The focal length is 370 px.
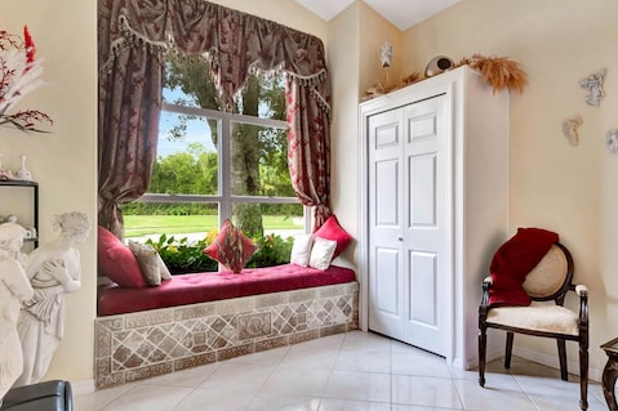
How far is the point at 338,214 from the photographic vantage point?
3.92 metres

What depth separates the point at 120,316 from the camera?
2.49 meters

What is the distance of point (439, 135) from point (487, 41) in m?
1.04

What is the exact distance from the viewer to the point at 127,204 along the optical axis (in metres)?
3.10

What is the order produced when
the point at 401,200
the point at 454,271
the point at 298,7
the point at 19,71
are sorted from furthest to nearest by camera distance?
the point at 298,7 → the point at 401,200 → the point at 454,271 → the point at 19,71

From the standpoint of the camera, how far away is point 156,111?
10.3 feet

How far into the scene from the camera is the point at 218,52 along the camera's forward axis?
342cm

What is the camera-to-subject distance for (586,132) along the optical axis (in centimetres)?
250

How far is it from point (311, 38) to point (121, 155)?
225 centimetres

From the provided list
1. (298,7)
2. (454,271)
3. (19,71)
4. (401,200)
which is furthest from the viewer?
(298,7)

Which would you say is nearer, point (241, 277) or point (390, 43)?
point (241, 277)

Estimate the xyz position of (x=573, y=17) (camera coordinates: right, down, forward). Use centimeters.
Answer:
(190, -135, 263)

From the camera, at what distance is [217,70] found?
11.3ft

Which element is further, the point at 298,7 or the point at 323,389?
the point at 298,7

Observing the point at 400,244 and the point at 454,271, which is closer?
the point at 454,271

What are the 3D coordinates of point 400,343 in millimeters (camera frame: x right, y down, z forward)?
(822, 1237, 3166)

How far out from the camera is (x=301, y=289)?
129 inches

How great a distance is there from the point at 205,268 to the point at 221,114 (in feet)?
4.82

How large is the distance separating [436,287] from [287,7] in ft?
10.2

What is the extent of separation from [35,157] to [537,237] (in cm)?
338

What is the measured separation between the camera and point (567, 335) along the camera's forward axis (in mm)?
2126

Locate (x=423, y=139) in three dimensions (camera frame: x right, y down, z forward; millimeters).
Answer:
(950, -534, 3011)

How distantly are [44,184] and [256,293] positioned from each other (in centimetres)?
161
